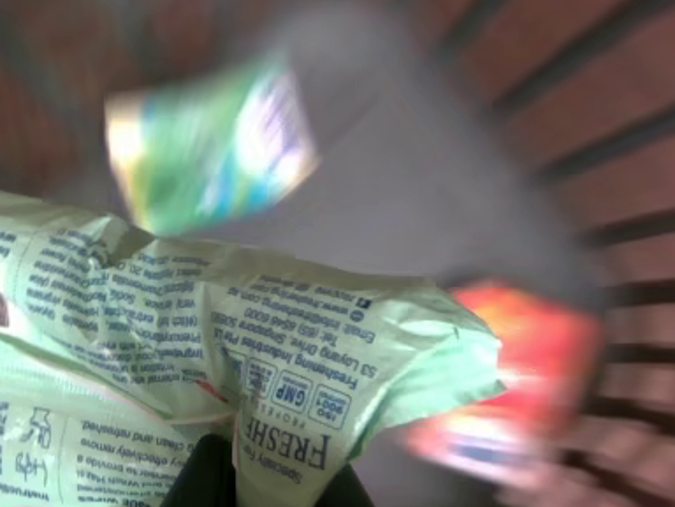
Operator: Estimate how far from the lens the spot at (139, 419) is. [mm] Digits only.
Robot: 95
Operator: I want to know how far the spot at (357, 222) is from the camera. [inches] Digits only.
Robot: 8.9
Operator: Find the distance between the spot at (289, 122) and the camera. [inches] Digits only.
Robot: 8.7
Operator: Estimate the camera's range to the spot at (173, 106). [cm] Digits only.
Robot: 21.1
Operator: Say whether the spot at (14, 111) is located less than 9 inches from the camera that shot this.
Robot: yes
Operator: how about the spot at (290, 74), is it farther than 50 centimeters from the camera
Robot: no
